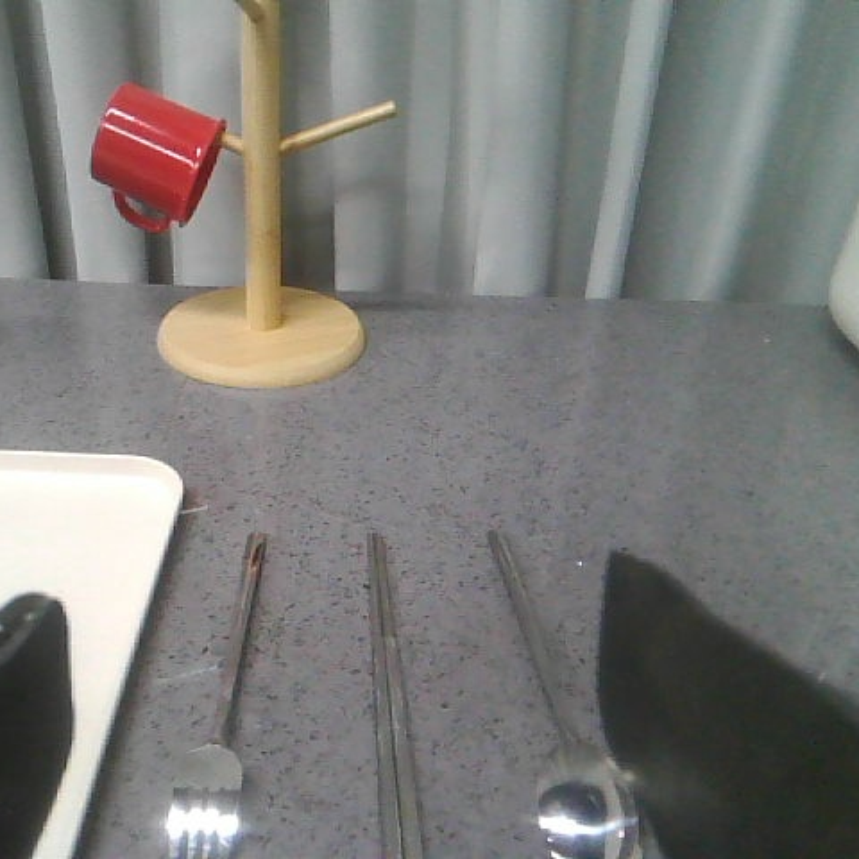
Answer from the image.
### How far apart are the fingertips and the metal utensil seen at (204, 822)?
around 226 millimetres

